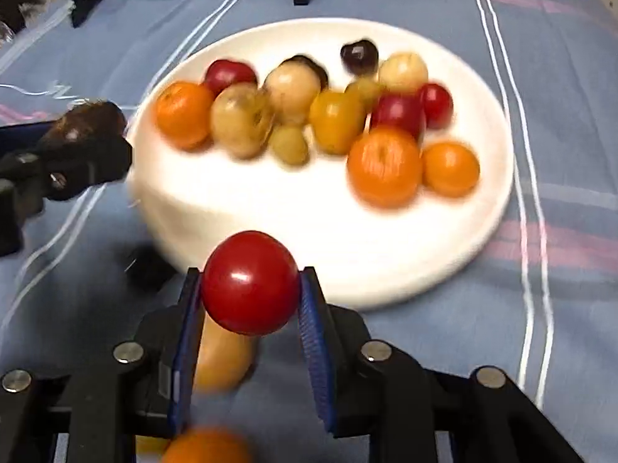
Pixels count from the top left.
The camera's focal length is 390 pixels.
In standard pixel coordinates, does the red round fruit at column 249, row 276 have a smaller x-coordinate than the small red fruit at column 395, row 110?
=> yes
To focus on the red round fruit at column 249, row 276 instead of the small red fruit at column 395, row 110, should a photographer set the lens farther or nearer?
=> nearer
Does `assert z(the small red fruit at column 395, row 110) <= z(the red round fruit at column 249, row 276)` pass, with z the distance along the camera's optical axis?
=> no
Numbering them 1 and 2 from the right in this photo, which gets number 1, the small red fruit at column 395, row 110 or the red round fruit at column 249, row 276?
=> the small red fruit
